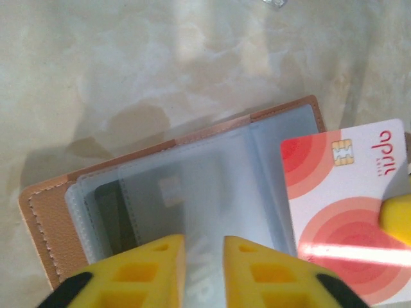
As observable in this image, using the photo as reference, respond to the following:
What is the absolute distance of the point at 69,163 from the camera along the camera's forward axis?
0.288 feet

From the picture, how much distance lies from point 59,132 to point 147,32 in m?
0.054

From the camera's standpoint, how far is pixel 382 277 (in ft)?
0.377

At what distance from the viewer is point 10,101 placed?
8.0 cm

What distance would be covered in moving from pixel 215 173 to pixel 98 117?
2.15 inches

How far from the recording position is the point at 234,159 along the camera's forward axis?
0.398ft

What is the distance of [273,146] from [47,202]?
10.5 centimetres

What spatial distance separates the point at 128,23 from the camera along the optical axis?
0.331ft

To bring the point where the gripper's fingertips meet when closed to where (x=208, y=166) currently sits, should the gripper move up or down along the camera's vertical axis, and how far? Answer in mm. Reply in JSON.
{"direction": "up", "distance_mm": 30}

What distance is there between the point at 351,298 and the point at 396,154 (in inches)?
3.29

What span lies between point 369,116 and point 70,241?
0.221 metres

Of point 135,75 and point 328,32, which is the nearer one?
point 135,75

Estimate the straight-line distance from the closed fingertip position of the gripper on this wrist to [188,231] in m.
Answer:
0.014

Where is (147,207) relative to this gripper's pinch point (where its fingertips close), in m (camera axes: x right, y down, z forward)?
(-0.022, -0.014, 0.005)

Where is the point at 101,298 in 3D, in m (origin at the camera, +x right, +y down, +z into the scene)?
(-0.023, 0.033, 0.058)

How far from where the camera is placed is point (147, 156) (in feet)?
0.332

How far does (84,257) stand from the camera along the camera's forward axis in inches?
3.46

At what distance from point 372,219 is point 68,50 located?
0.472 feet

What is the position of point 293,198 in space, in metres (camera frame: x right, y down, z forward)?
(0.042, 0.019, 0.115)

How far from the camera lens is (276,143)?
0.446 ft

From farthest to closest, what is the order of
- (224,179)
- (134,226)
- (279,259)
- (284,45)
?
(284,45), (224,179), (134,226), (279,259)

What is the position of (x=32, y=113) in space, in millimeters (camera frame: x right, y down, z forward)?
(-56, -14, 83)

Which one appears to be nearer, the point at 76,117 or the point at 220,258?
the point at 76,117

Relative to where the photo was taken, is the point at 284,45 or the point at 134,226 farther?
the point at 284,45

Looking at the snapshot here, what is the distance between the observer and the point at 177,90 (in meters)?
0.111

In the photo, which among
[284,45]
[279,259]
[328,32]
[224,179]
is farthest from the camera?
[328,32]

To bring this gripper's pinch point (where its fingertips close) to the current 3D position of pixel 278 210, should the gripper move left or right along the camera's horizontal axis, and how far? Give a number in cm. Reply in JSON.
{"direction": "right", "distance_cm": 3.9}
